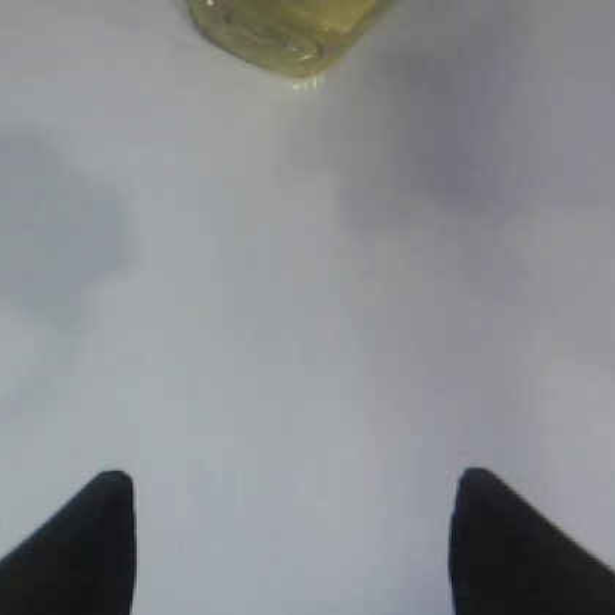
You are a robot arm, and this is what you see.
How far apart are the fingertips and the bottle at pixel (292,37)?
7.2 in

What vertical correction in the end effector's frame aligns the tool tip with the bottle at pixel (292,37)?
3.0 in up

